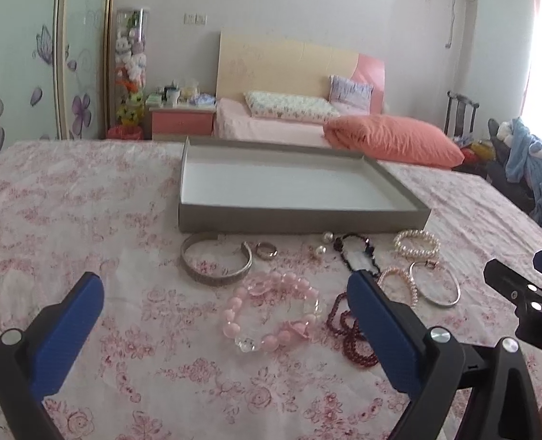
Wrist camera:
camera range to the pink floral tabletop cloth at pixel (x=37, y=226): 24.2cm
point (x=209, y=340) depth value: 19.4cm
spatial distance point (x=50, y=168) to the pink floral tabletop cloth at pixel (x=37, y=226): 15.2cm
camera depth of point (x=312, y=245): 31.3cm
depth at point (x=349, y=191): 43.8cm
range delta point (x=50, y=168) minus point (x=40, y=271): 14.5cm
point (x=152, y=166) range from camera: 40.8cm
